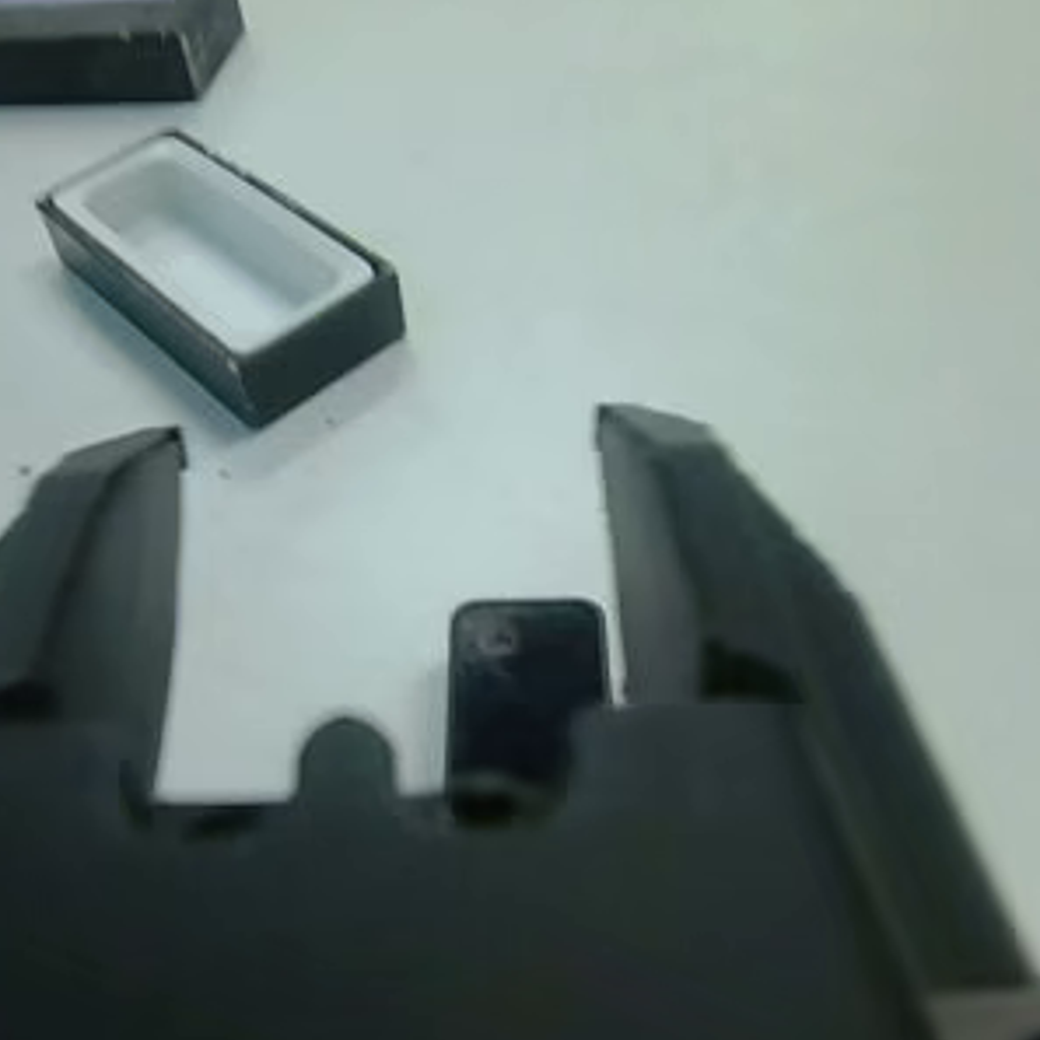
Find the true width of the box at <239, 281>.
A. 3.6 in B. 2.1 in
B
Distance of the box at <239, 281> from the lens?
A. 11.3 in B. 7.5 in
A
